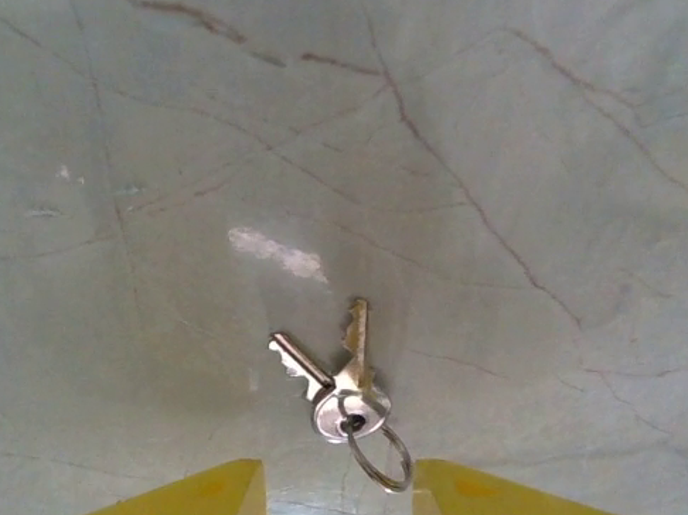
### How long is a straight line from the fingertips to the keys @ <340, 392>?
1.6 cm

